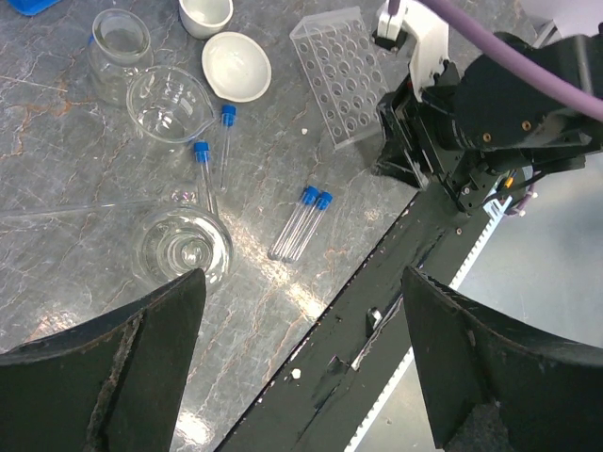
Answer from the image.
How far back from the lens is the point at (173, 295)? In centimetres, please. approximately 11.3 cm
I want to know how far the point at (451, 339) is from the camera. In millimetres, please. approximately 96 mm
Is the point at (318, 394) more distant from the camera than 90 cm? no
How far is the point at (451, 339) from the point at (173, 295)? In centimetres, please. approximately 8.1 cm
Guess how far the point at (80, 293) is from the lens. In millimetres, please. approximately 292 mm
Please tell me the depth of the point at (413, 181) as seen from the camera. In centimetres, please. approximately 36.8 cm
